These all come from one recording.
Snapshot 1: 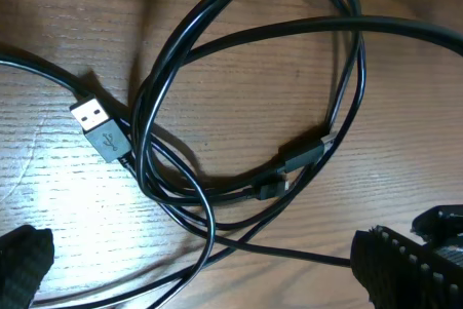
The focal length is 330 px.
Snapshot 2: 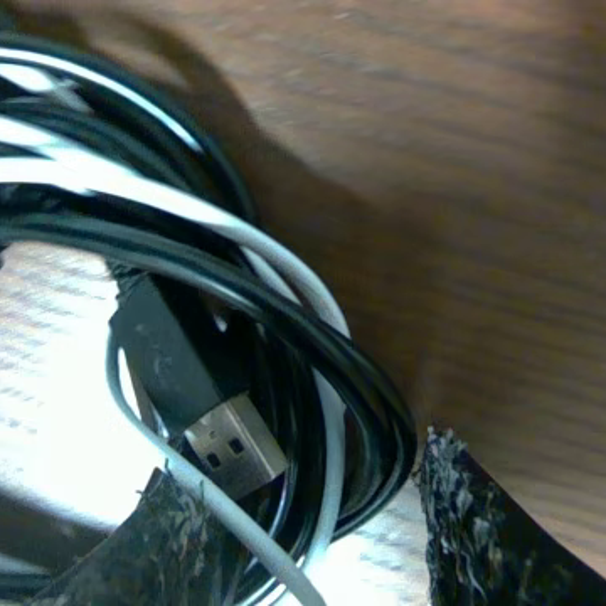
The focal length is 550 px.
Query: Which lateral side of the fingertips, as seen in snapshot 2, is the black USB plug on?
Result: left
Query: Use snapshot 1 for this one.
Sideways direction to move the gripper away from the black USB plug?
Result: right
